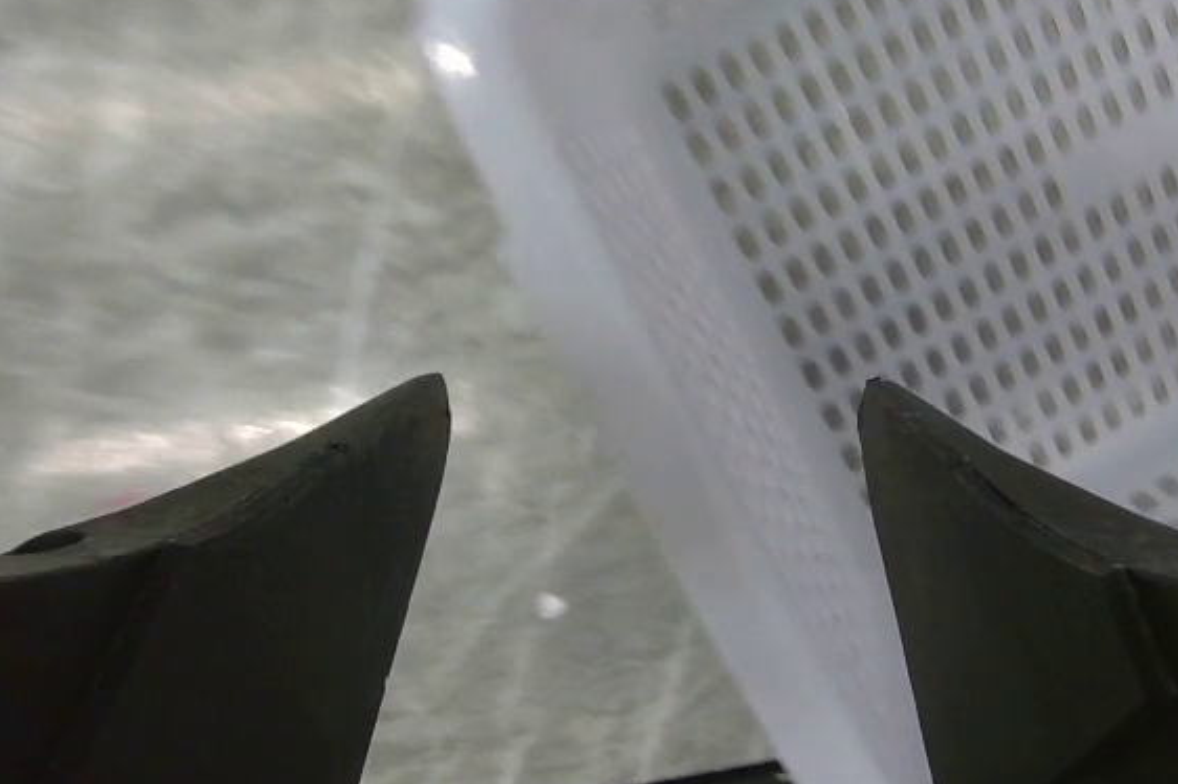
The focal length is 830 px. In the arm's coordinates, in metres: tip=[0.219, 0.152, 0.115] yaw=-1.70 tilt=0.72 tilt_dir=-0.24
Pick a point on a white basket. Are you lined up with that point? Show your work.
White basket: pixel (937, 95)
Going straight down, the gripper lands at: (632, 303)
Gap right in the image: about 0.095 m
Gap up in the image: about 0.064 m
Image right, in the arm's axes = (cos(yaw), sin(yaw)) = (cos(-1.70), sin(-1.70)) = (-0.129, -0.992)
Image up, in the arm's axes = (-sin(yaw), cos(yaw)) = (0.992, -0.129)
Move = gap right * image right + gap up * image up = 0.095 * (-0.129, -0.992) + 0.064 * (0.992, -0.129) = (0.051, -0.102) m
New position = tip + move = (0.219, 0.152) + (0.051, -0.102) = (0.270, 0.050) m
Length of the move = sqrt(0.051^2 + (-0.102)^2) = 0.114 m
Lined up (within 0.02 m)? 0.114 >= 0.02, so no
